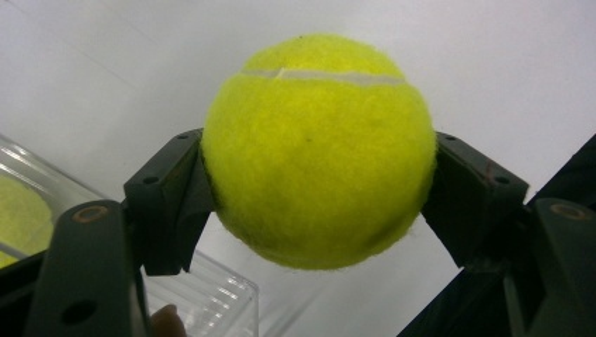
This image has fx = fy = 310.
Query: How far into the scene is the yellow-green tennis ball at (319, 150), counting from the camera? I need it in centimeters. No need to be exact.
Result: 7 cm.
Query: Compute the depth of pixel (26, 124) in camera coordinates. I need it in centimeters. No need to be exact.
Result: 18 cm.
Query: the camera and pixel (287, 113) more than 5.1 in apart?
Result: No.
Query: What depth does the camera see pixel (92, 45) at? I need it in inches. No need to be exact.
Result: 7 in.
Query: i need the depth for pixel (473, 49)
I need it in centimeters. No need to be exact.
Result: 20 cm.
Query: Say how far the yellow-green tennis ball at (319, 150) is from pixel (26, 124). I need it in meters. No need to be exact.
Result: 0.20 m.
